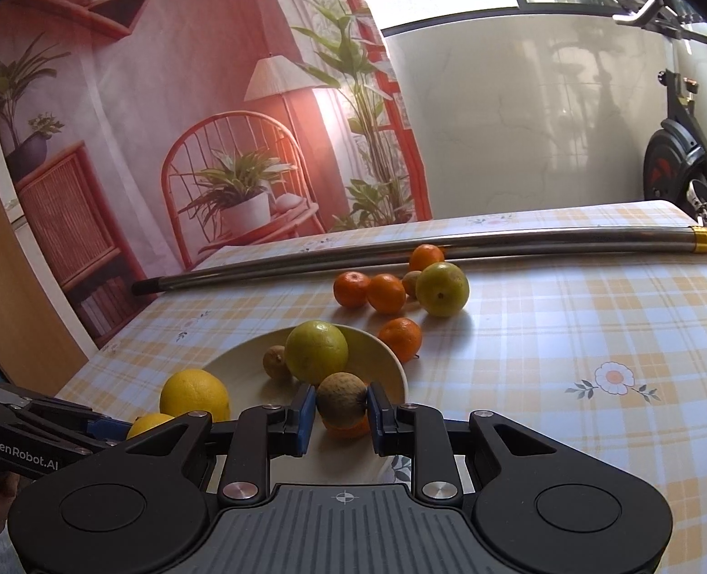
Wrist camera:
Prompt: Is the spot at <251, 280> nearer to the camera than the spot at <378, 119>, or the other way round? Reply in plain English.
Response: The spot at <251, 280>, I think.

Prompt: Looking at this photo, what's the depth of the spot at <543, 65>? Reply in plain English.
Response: Depth: 95.3 centimetres.

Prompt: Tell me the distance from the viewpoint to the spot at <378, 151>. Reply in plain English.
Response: Roughly 109.0 centimetres.

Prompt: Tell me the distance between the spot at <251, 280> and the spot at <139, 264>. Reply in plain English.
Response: I'd say 41.5 centimetres.

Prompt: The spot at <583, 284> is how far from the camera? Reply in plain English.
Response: The spot at <583, 284> sits about 26.1 centimetres away.

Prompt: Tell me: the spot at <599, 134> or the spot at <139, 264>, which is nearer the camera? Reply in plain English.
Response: The spot at <139, 264> is closest.

